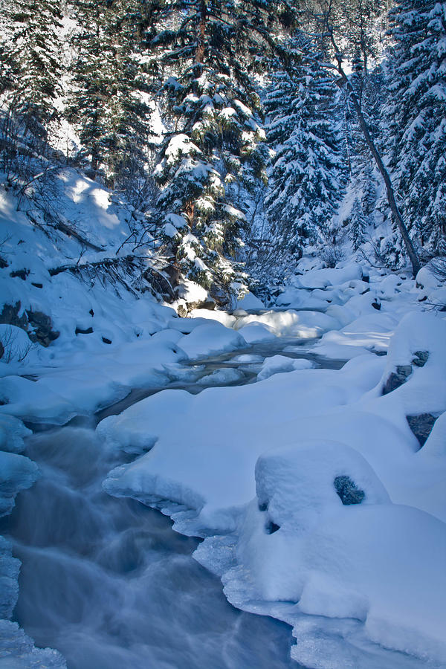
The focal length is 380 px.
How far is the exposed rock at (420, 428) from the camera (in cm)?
315.8
